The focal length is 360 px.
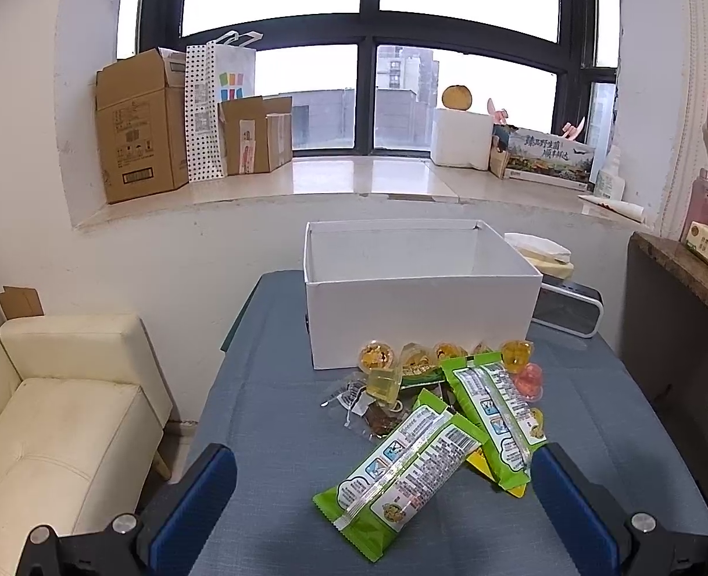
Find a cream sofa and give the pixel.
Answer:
(33, 434)

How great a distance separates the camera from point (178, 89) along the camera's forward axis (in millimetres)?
748

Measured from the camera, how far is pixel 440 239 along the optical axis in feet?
1.92

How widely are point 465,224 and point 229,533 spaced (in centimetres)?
54.9

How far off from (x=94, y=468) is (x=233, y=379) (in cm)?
50.4

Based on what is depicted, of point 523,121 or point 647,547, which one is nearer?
point 647,547

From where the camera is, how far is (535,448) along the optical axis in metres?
0.28

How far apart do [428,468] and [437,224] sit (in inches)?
16.02

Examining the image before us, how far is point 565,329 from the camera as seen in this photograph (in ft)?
1.61

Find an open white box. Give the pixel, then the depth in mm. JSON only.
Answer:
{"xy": [422, 318], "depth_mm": 412}

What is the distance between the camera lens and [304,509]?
267 millimetres

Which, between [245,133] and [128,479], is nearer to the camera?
[128,479]

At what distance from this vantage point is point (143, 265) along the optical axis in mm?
739

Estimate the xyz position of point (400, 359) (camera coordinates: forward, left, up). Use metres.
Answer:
(0.406, -0.053, -0.083)

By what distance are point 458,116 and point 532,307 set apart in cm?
73.8

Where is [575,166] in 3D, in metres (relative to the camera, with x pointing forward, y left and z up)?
(0.906, -0.661, 0.404)

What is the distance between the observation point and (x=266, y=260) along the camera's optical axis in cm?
74.0

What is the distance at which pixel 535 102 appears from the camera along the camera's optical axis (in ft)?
3.50
